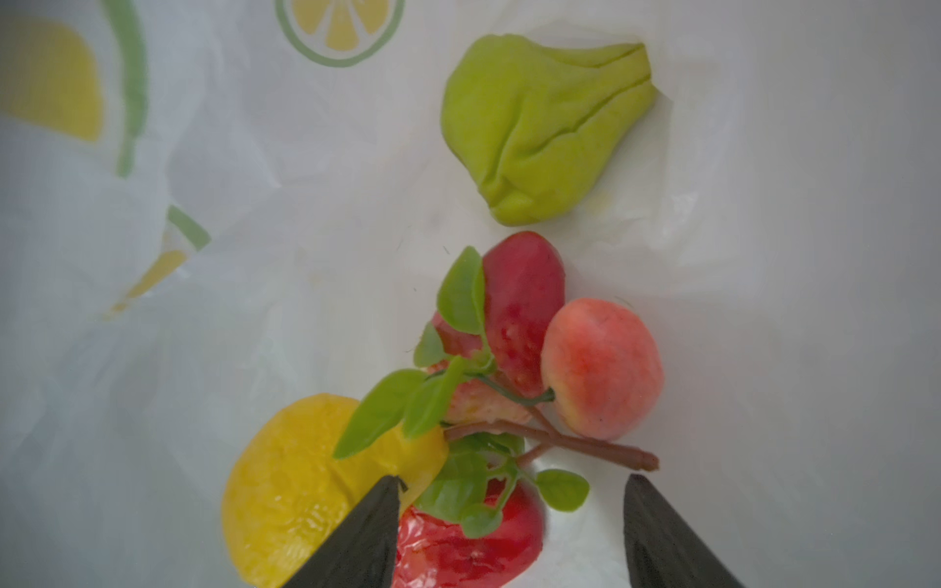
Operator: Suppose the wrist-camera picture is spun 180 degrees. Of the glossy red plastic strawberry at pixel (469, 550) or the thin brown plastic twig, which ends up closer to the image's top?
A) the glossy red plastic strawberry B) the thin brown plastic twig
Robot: A)
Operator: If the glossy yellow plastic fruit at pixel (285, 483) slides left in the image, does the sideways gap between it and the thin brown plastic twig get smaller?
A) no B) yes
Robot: A)
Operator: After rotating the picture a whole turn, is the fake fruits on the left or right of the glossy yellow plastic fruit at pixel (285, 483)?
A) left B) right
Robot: B)
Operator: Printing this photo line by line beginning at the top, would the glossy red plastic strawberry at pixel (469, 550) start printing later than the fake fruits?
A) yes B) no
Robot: A)
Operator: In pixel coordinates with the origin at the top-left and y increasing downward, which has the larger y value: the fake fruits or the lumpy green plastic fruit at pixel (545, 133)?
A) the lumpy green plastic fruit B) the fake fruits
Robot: B)
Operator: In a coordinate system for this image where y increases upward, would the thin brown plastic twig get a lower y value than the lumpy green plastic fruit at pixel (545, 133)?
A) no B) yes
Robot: B)
